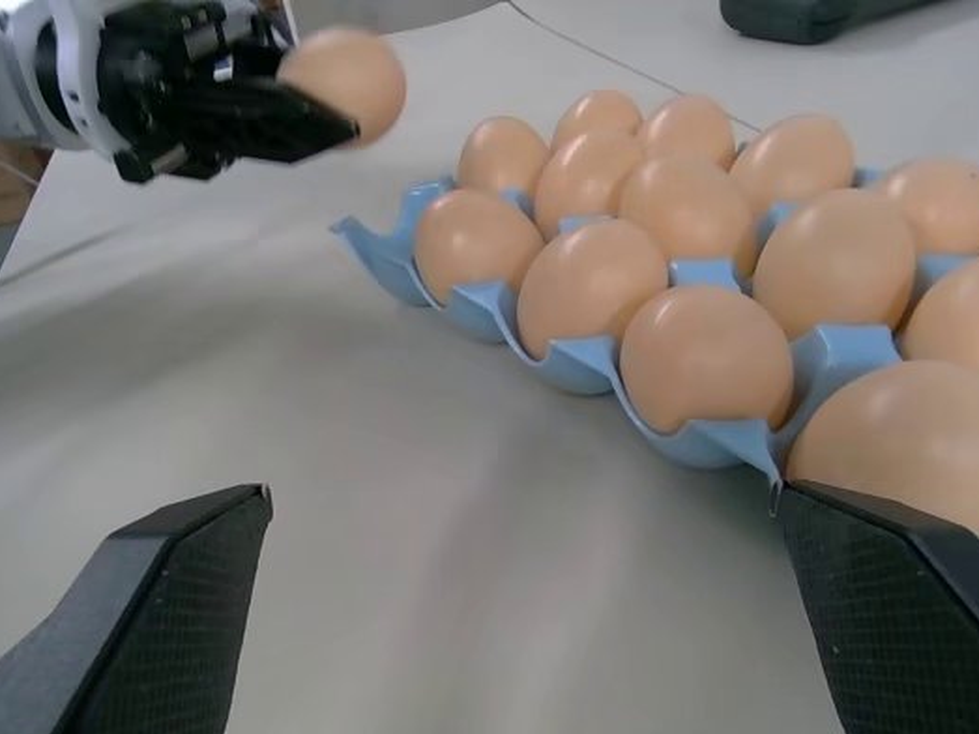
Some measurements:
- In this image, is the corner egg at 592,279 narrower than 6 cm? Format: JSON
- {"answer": true}
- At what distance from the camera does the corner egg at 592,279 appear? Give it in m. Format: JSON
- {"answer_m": 0.203}
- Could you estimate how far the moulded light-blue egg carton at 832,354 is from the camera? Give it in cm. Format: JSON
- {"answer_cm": 18.1}
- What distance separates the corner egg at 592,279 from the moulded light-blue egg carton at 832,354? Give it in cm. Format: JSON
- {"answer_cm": 6.4}
